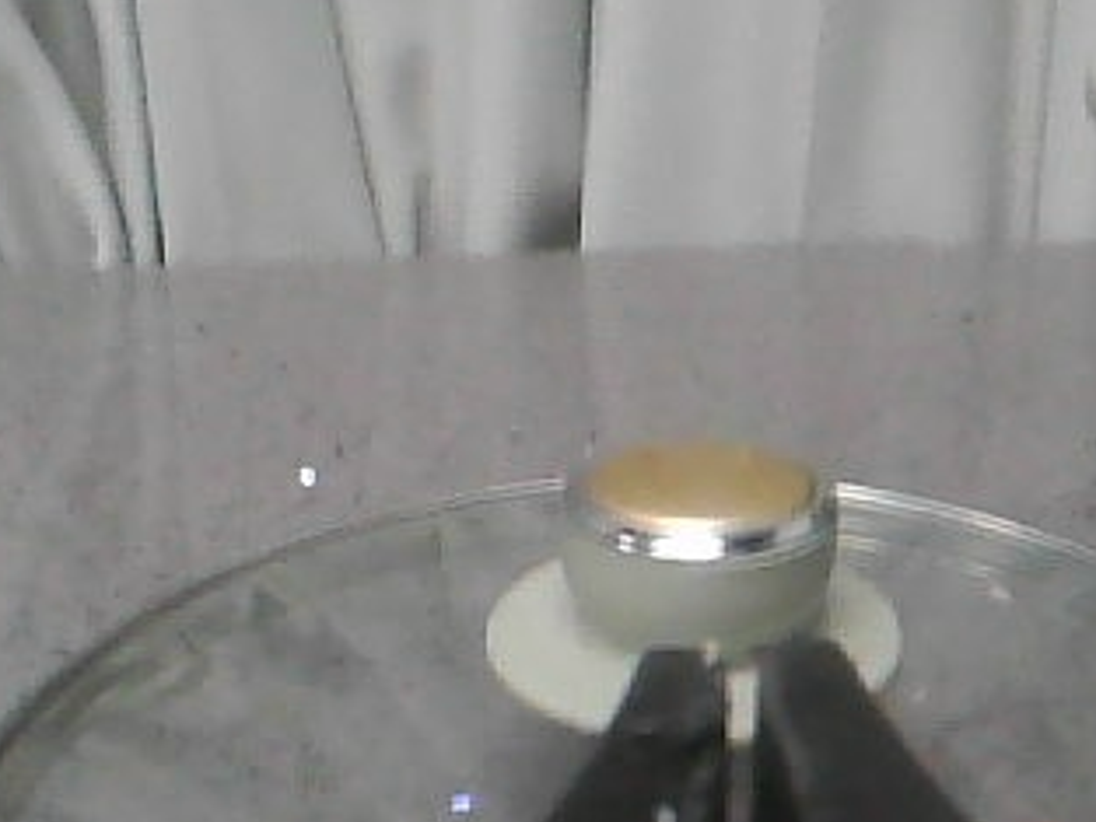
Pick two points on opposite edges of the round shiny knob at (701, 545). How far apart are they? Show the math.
Physical size ~ 4.4 cm
Endpoints: (565, 545), (835, 545)
Size in the image = 835 - 565 = 270 px
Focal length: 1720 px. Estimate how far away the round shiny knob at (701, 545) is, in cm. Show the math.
Distance from the camera = focal length * physical size / size in the image = 1720 * 4.4 / 270 = 28.0 cm
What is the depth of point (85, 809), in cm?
30.6
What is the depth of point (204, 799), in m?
0.31
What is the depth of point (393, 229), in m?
0.66
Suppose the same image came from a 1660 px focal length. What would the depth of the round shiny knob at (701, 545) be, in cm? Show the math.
Distance from the camera = focal length * physical size / size in the image = 1660 * 4.4 / 270 = 27.1 cm
